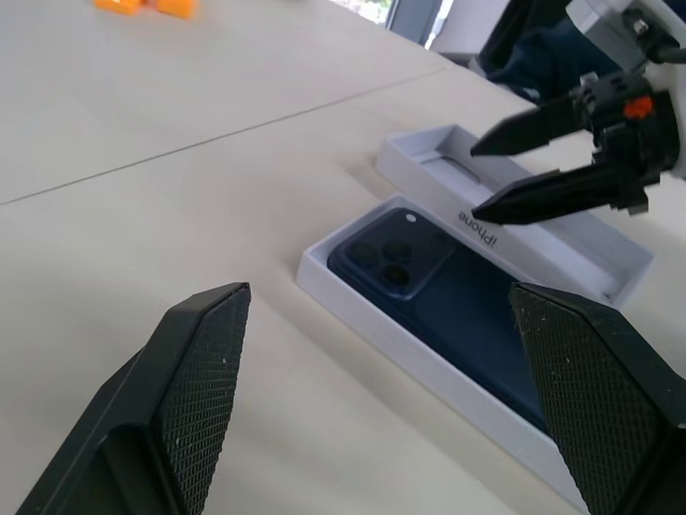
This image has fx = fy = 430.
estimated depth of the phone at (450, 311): 188 millimetres
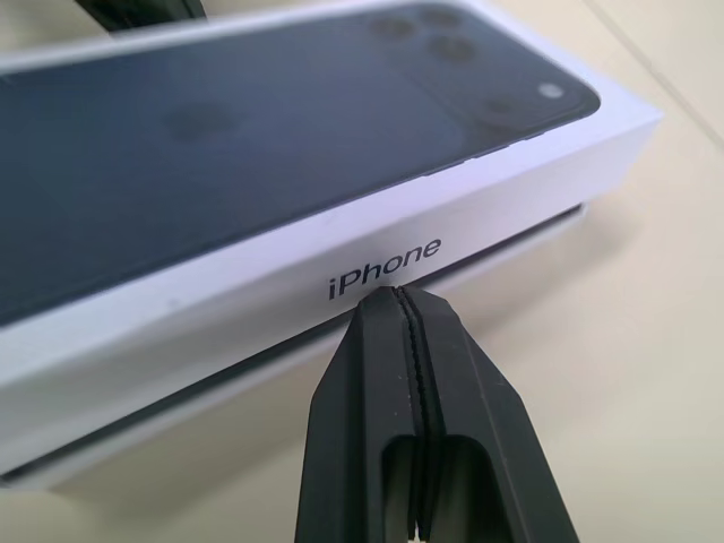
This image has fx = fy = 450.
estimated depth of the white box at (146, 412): 92 millimetres
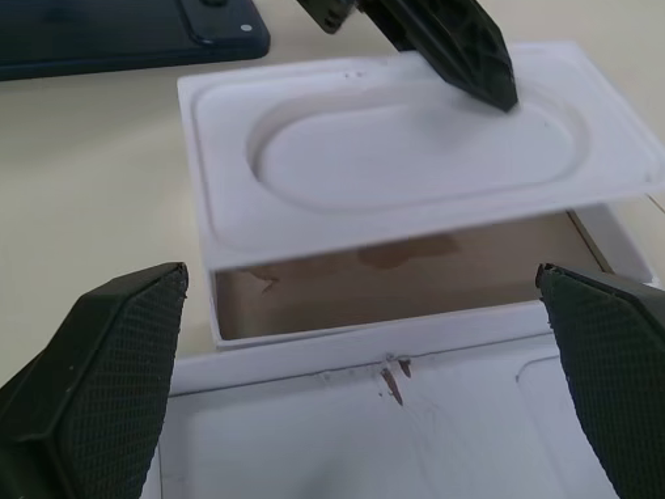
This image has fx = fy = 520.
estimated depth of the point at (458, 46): 189 millimetres
